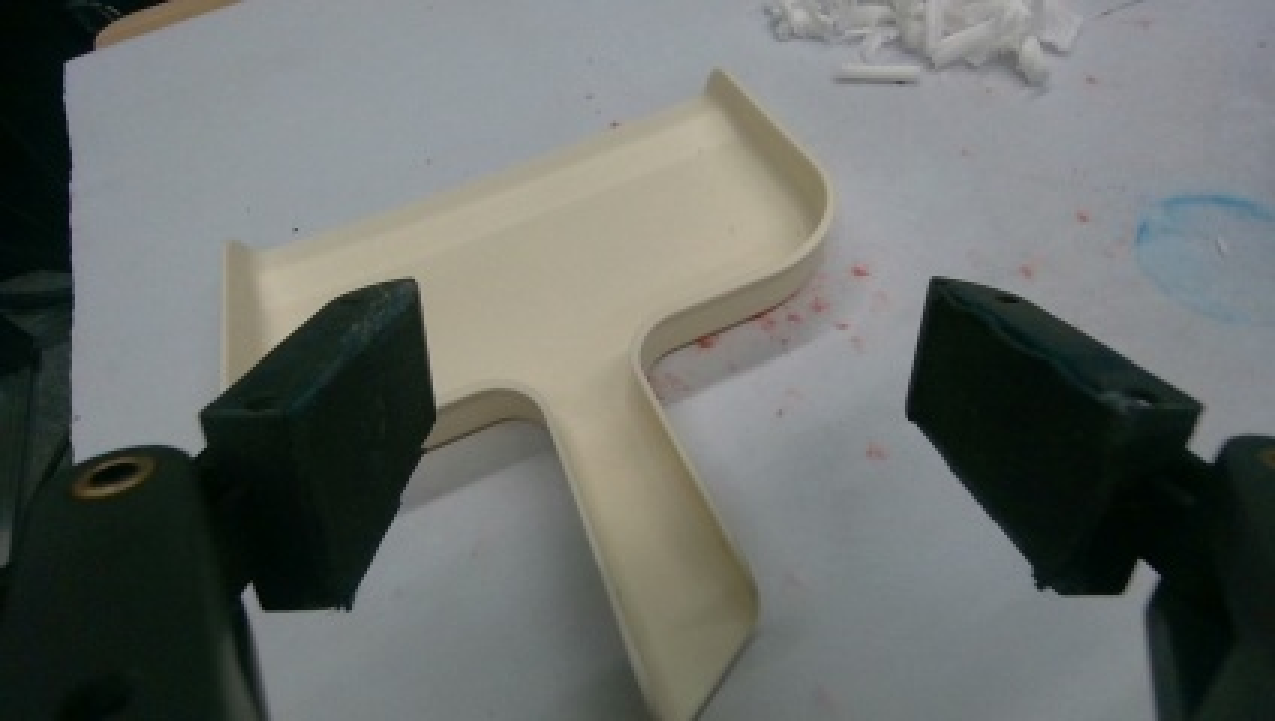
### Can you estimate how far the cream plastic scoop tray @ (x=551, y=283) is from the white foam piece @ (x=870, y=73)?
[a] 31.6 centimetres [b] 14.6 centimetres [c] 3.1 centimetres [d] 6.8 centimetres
[b]

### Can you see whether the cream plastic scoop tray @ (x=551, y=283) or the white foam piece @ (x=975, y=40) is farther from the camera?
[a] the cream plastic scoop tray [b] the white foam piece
[b]

